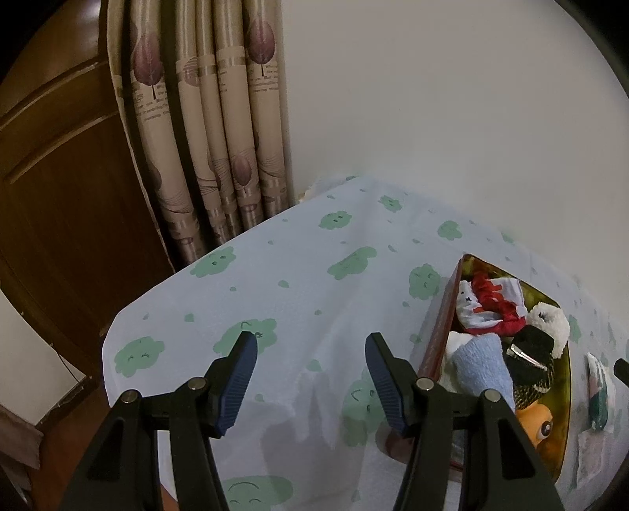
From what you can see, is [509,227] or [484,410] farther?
[509,227]

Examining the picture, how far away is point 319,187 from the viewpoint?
2.021 ft

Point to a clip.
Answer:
[533,355]

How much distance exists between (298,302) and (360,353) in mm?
87

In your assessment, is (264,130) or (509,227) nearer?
(509,227)

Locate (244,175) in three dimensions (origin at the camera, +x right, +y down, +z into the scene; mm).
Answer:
(-180, -258, 605)

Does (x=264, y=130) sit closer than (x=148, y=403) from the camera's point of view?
No

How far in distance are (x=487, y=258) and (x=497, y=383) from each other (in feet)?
0.934

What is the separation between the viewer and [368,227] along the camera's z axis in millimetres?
362

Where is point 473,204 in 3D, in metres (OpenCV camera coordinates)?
(0.329, -0.132, 0.394)

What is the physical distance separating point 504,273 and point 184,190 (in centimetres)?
64.5

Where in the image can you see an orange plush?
(536, 424)

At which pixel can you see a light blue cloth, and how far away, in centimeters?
[486, 367], 11.9 centimeters

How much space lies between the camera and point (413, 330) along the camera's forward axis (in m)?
0.233

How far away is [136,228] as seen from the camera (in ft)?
1.448

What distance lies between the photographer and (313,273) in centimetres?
29.0

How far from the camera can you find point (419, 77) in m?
0.315

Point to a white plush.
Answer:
[552, 318]

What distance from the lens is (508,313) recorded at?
0.526 ft

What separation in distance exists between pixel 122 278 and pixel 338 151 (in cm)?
62.2

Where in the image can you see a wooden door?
[58,188]

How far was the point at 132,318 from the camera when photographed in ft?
0.739
